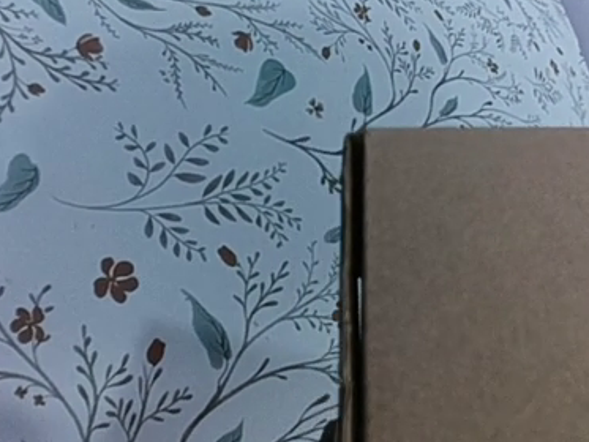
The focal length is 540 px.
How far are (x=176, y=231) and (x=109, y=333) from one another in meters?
0.048

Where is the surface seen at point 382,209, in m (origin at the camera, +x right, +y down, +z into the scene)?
(0.012, -0.002, 0.070)

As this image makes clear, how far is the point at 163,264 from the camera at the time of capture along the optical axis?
0.200 meters

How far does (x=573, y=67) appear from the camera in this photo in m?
0.496

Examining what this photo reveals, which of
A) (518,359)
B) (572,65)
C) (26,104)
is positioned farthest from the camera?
(572,65)

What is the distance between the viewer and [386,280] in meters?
0.062

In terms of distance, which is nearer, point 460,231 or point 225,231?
point 460,231

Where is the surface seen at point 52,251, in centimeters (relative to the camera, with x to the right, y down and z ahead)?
(-8.5, 1.2, 17.6)

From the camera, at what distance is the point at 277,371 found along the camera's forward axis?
215mm

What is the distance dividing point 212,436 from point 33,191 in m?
0.109

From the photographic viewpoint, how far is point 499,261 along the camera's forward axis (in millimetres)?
61

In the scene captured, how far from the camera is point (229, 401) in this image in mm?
200

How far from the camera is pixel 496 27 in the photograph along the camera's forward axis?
0.410 m

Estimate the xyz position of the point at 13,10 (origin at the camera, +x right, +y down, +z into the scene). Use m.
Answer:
(-0.115, -0.080, 0.185)

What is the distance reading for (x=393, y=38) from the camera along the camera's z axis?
31.9cm

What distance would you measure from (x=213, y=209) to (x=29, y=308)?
84 mm

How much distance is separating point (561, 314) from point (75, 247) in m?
0.167

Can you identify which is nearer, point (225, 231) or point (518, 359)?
point (518, 359)

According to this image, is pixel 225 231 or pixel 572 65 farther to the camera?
pixel 572 65

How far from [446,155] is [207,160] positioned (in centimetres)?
15.8

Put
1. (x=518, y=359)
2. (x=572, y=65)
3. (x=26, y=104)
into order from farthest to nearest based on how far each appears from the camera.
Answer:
(x=572, y=65) → (x=26, y=104) → (x=518, y=359)

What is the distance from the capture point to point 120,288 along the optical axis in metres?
0.188

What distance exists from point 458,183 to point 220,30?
19.9 centimetres
